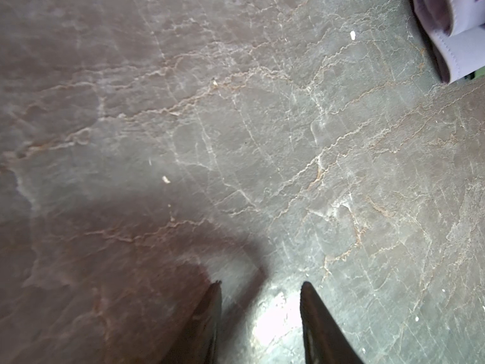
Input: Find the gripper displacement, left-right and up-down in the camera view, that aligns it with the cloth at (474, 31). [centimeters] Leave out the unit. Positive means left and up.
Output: [-20.4, 10.9]
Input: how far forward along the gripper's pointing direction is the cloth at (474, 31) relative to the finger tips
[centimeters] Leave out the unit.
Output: 17.6
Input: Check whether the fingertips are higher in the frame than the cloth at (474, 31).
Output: no
